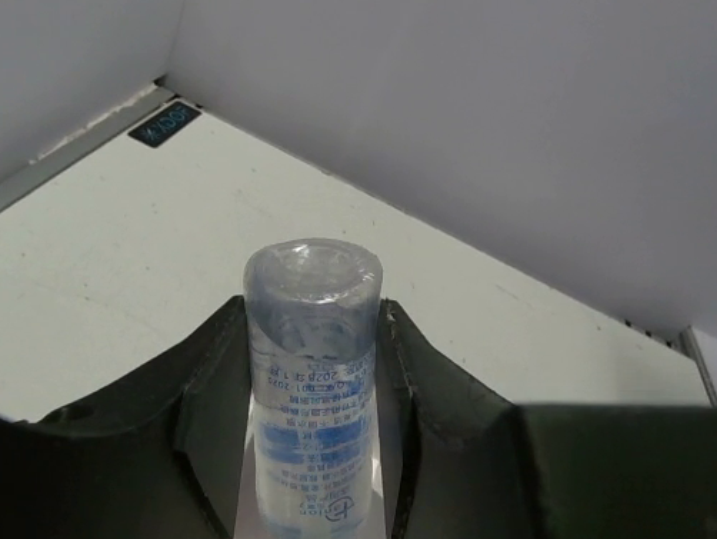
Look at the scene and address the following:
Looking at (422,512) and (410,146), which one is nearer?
(422,512)

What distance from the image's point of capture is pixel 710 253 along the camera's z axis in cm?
68.1

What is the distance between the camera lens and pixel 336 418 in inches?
5.35

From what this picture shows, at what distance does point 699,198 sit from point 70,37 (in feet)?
2.20

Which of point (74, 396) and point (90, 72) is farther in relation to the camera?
point (90, 72)

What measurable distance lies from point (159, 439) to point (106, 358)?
340 mm

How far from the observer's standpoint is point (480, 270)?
0.64m

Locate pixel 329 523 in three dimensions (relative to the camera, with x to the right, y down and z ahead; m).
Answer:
(-0.008, 0.067, 0.150)

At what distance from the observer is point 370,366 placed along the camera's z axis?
139 mm

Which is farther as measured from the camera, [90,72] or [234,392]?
[90,72]

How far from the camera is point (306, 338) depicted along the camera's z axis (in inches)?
4.91

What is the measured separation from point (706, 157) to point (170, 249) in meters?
0.57

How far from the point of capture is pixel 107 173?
1.654ft

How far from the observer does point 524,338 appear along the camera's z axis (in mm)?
582

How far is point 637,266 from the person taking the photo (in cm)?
70.8

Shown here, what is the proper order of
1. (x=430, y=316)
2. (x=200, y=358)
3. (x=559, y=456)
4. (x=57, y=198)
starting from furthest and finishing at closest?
(x=430, y=316) → (x=57, y=198) → (x=200, y=358) → (x=559, y=456)

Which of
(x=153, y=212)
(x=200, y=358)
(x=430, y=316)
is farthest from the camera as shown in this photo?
(x=430, y=316)

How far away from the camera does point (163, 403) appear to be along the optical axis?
0.255ft

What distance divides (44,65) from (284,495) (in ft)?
1.48

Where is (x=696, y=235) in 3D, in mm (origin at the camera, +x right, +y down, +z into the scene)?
(398, -41, 671)

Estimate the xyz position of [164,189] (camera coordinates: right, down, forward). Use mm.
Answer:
(-183, -76, 520)

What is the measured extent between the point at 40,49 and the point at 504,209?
1.714 feet

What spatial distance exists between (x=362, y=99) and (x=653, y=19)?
0.31 meters
